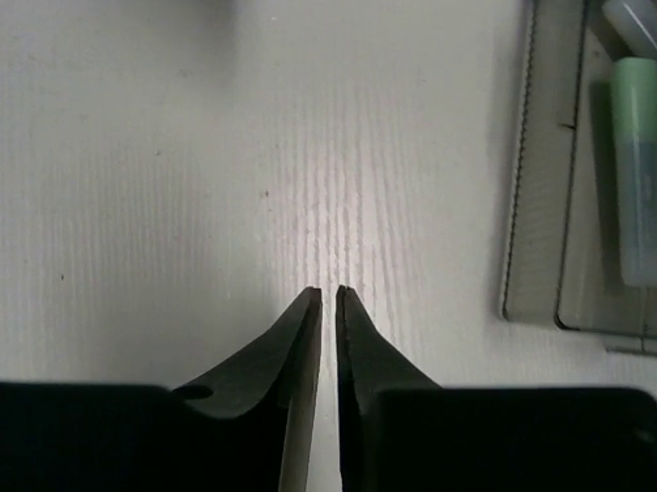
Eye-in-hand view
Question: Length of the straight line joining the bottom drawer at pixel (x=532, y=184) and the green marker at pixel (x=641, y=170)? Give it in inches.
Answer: 2.4 inches

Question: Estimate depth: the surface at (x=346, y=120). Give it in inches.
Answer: 10.1 inches

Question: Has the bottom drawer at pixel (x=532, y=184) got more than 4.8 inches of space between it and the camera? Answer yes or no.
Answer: yes

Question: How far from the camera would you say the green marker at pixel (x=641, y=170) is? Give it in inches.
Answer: 9.8 inches

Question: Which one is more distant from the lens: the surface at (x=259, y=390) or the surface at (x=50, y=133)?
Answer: the surface at (x=50, y=133)

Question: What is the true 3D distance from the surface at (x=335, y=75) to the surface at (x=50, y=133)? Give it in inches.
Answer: 5.4 inches

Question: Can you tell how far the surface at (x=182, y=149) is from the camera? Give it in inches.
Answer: 9.6 inches

